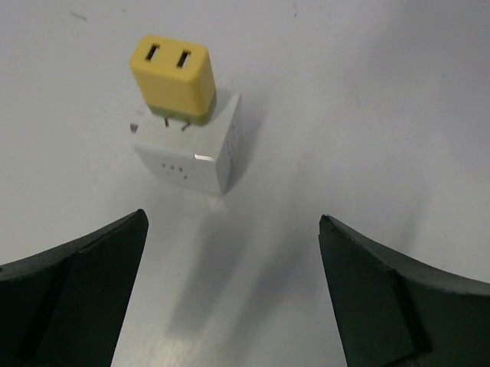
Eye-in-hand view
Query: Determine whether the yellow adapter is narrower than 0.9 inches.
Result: no
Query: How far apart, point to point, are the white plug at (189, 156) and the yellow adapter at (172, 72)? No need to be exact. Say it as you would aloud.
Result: two inches
